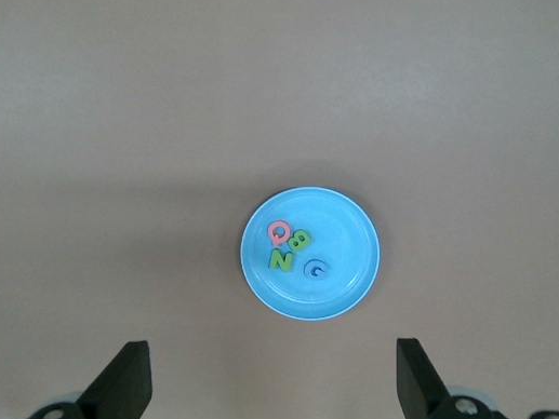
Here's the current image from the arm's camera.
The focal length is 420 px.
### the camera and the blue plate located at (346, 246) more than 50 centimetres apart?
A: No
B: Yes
B

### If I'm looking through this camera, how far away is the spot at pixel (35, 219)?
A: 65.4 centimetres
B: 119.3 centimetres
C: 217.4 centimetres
A

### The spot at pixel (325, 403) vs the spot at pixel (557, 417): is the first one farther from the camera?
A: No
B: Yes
B

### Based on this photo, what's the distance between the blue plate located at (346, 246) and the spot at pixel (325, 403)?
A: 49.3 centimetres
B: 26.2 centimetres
B

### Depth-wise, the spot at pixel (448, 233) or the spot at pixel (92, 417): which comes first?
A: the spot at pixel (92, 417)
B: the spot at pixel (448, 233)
A

